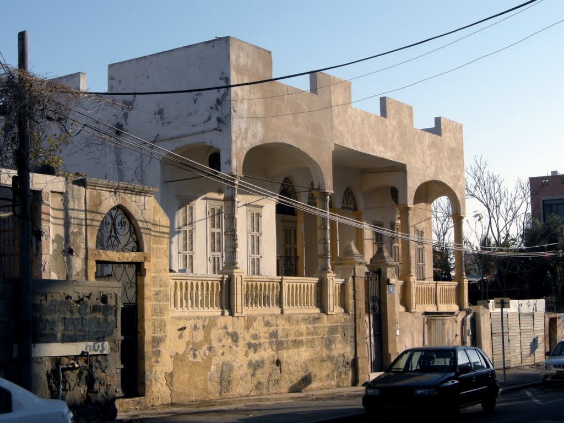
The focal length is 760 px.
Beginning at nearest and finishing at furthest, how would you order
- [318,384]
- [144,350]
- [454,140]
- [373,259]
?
[144,350]
[318,384]
[373,259]
[454,140]

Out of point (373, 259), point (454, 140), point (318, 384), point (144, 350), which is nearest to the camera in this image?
point (144, 350)

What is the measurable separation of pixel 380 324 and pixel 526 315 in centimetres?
1025

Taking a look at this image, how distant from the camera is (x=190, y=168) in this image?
64.6ft

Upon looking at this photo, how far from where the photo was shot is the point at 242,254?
21.5 m

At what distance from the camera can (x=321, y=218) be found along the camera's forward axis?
20328 mm

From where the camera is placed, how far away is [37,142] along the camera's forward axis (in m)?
13.0

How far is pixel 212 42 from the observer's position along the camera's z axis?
18266 millimetres

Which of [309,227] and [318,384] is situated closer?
[318,384]

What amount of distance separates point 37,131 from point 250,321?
667 cm

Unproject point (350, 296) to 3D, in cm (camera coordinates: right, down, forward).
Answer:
(184, 227, 2042)

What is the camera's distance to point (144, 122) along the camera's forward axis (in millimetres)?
19266

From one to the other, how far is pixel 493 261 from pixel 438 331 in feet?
60.1

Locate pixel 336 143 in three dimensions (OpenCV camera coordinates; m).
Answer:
(1.57, -1.95, 21.86)

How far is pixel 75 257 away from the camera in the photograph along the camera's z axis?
13.2 m

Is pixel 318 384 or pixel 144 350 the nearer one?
pixel 144 350

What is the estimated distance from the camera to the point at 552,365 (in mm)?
20797

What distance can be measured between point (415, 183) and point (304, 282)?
7712 millimetres

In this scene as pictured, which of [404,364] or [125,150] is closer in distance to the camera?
[404,364]

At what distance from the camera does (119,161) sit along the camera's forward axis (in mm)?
19578

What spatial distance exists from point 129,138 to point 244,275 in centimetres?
488

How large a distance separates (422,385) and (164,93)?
9.13m

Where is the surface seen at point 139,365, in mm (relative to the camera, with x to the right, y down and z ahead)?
(-2646, 2861, 14164)
